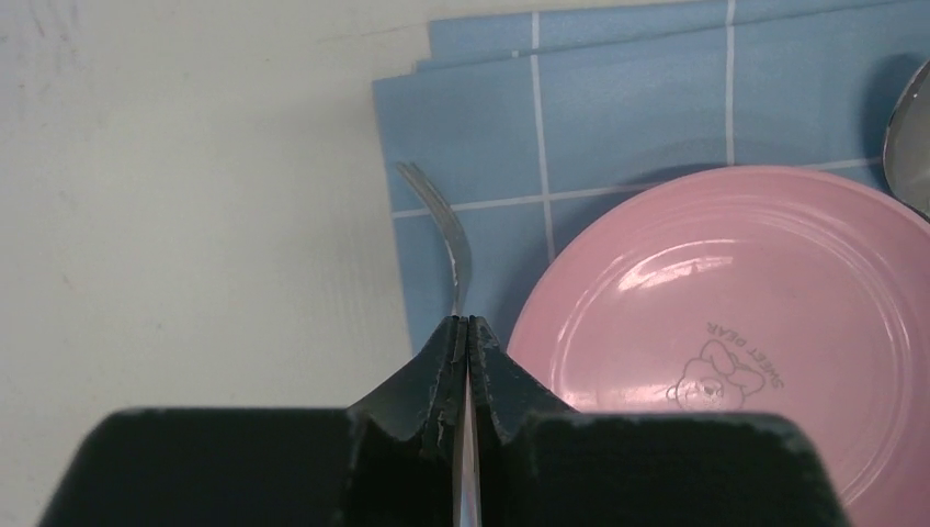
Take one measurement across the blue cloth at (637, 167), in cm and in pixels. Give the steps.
Physical size ≈ 21.6 cm
Edge pixels: (389, 187), (880, 149)
Apparent size = √((880 − 389)² + (187 − 149)²) = 492 px
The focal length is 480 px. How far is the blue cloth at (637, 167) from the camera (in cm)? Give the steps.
Distance from the camera = focal length × physical size / apparent size = 480 × 21.6 / 492 = 21.1 cm
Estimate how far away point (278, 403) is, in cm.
24.6
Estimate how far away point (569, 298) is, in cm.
20.8
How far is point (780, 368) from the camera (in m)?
0.22
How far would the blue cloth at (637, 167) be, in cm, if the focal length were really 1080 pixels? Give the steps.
Distance from the camera = focal length × physical size / apparent size = 1080 × 21.6 / 492 = 47.4 cm
